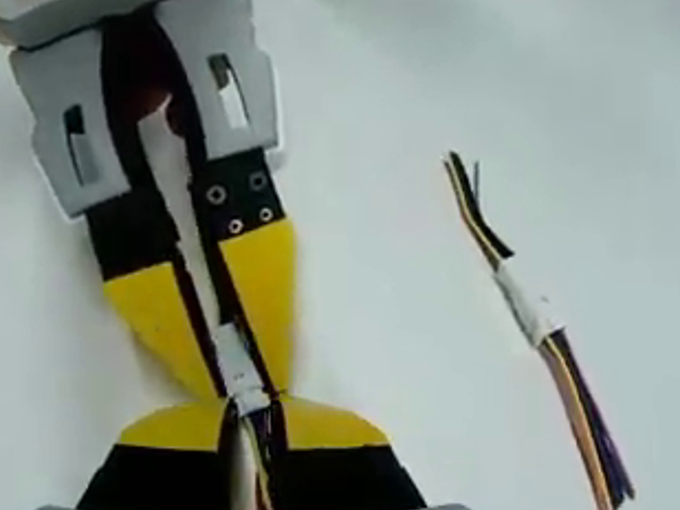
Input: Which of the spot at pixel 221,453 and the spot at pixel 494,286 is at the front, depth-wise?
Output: spot at pixel 221,453
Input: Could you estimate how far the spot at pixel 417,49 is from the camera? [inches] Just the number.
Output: 11.2
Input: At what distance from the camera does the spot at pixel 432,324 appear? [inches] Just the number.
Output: 6.2
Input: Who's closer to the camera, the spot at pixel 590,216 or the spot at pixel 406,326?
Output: spot at pixel 406,326
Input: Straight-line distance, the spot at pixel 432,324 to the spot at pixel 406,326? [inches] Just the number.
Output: 0.4
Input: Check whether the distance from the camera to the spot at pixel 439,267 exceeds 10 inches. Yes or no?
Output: No.
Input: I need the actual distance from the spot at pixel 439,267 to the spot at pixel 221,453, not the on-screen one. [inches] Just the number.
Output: 4.4
